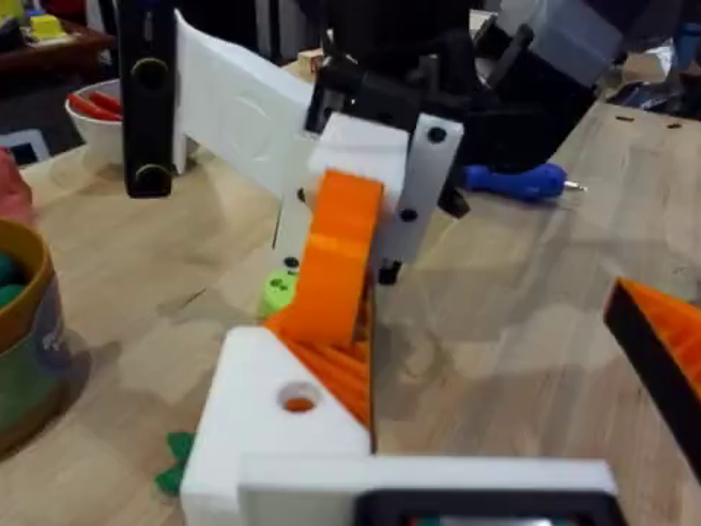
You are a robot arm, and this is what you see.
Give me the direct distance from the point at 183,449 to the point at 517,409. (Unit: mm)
214 millimetres.

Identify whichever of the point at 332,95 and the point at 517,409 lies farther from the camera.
The point at 517,409.

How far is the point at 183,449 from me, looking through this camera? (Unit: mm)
304 millimetres.

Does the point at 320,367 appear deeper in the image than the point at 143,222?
Nope.

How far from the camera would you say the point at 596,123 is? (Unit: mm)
795 millimetres.

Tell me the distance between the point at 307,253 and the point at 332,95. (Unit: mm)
97 millimetres.

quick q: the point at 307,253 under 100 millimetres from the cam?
Nope.

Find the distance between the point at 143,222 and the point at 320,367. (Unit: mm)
437 millimetres.

